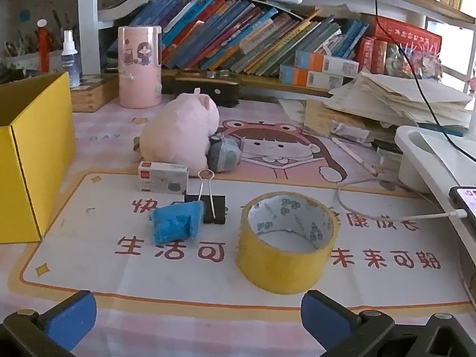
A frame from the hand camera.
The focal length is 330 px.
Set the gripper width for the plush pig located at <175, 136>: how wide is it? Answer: Somewhere near 7.0 centimeters.
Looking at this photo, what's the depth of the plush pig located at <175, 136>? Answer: Close to 35.6 centimeters.
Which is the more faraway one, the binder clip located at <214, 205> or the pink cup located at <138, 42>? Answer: The pink cup, it's more distant.
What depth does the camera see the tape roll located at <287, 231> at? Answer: Looks like 32.0 centimeters.
